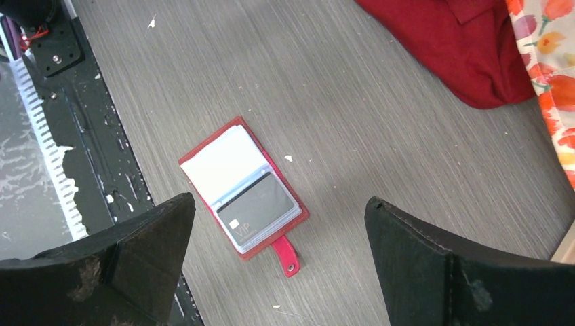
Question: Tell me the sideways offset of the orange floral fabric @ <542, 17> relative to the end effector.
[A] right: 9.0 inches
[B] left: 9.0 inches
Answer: A

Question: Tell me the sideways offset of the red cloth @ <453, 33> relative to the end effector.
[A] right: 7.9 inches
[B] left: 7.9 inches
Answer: A

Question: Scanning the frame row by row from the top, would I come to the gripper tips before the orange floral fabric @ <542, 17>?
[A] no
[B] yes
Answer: A

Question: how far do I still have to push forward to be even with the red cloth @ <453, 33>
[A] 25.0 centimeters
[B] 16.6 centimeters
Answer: A

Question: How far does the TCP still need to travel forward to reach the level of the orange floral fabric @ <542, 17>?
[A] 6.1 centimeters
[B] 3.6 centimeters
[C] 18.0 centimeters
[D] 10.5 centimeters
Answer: C

